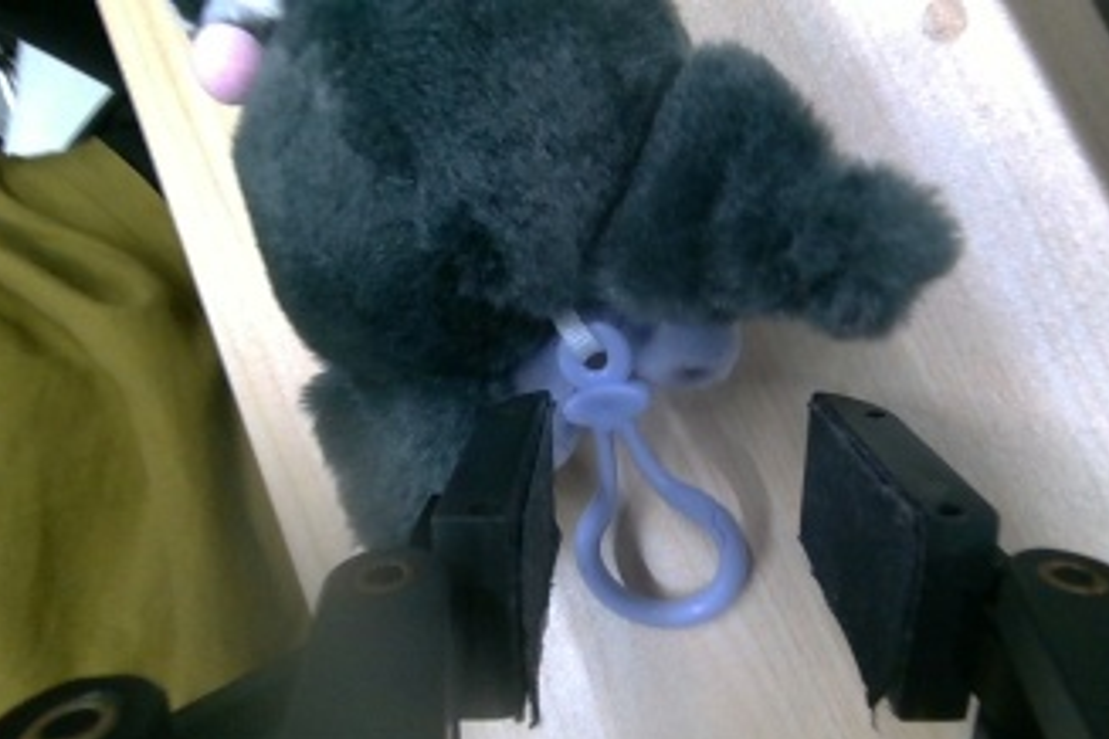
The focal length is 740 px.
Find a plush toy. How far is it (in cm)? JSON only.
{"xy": [523, 167], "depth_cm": 8.5}
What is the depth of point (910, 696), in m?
0.074
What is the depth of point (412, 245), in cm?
8.8
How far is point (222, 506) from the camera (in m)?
0.215
